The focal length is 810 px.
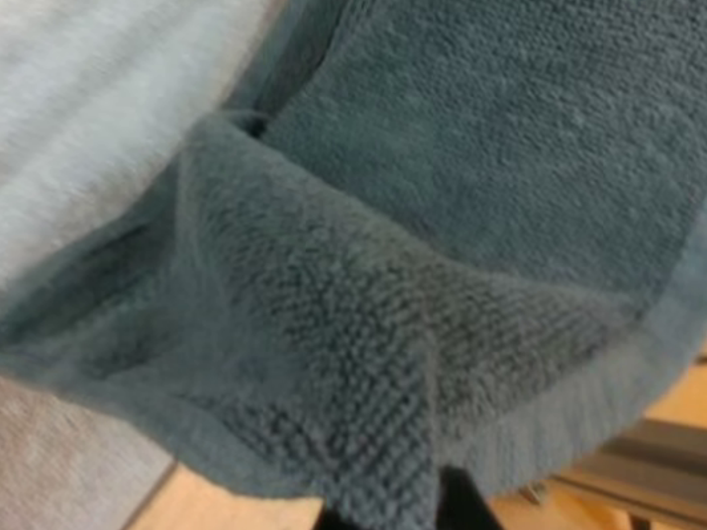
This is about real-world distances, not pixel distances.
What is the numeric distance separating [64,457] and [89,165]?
0.122 meters

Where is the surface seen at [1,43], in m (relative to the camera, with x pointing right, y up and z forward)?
(-0.143, 0.091, 0.335)

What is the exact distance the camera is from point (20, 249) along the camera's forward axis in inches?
10.92

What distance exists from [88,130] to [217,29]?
73mm

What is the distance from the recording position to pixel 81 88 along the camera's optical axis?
0.343 metres

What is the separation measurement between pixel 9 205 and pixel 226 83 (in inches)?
4.22

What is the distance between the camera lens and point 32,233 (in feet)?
0.974

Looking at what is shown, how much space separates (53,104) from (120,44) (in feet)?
0.126

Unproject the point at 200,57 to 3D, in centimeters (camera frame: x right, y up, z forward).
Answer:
(-6.8, 9.2, 36.2)

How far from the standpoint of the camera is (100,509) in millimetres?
346

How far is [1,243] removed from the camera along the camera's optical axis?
27.8 cm

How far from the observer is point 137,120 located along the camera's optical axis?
35.1 cm

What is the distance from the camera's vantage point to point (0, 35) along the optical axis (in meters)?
0.335

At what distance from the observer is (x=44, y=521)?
1.103 ft

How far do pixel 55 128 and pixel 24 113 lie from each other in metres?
0.013

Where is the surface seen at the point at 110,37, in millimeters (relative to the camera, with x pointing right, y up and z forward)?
(-103, 97, 347)

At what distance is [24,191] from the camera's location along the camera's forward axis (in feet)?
1.079
